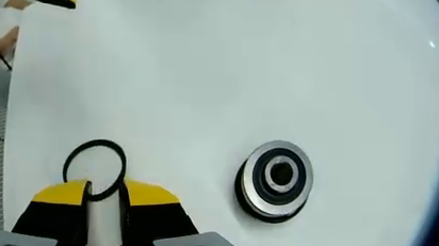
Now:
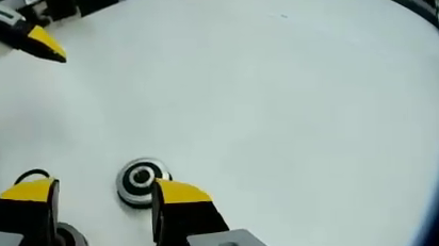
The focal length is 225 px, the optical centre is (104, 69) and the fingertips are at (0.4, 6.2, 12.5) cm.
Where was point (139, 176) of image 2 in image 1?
[277, 171]
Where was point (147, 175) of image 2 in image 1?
[290, 170]
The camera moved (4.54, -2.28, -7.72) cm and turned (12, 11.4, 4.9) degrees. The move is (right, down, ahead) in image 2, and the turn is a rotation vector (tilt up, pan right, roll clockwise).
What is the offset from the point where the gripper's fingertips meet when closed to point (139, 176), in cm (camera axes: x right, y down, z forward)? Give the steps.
In image 1: (277, 171)
Lens distortion: too large to triangulate
Depth by eye ≈ 15.8 cm
Right of the camera ≈ 2.6 cm
Down from the camera ≈ 8.2 cm
From the fingertips = (right, down, depth) - fingertips = (2.6, 8.2, 15.8) - (0.4, 6.2, 12.5) = (2.2, 2.0, 3.3) cm
Between the fingers? no
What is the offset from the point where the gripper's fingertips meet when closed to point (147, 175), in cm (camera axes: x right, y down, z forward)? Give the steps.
In image 1: (290, 170)
Lens distortion: too large to triangulate
Depth by eye ≈ 15.6 cm
Right of the camera ≈ 3.2 cm
Down from the camera ≈ 8.1 cm
From the fingertips = (right, down, depth) - fingertips = (3.2, 8.1, 15.6) - (0.4, 6.2, 12.5) = (2.8, 1.9, 3.1) cm
Between the fingers? no
